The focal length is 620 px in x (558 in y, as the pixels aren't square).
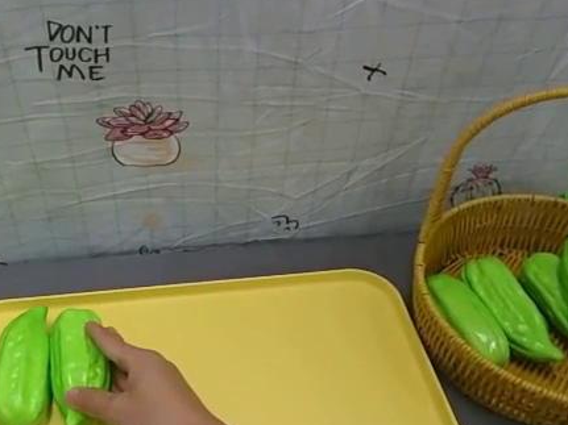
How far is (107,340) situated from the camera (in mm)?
501

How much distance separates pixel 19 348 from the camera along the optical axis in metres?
0.508

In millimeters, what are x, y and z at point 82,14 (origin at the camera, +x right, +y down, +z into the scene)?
(-162, -177, 485)

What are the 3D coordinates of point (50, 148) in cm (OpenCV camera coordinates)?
(-22.3, -6.8, 57.4)

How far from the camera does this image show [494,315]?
0.572 metres

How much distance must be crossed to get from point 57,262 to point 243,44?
34.1cm

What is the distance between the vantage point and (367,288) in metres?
0.610

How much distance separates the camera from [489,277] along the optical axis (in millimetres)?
607

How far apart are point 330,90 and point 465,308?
25.2cm

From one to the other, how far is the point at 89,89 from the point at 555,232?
496 mm

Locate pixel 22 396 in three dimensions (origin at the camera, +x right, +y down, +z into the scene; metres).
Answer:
(-0.210, 0.163, 0.478)

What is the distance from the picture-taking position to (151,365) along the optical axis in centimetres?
46.5

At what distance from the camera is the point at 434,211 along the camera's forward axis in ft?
1.886

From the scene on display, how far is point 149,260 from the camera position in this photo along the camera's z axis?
697mm

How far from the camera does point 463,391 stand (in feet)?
1.802
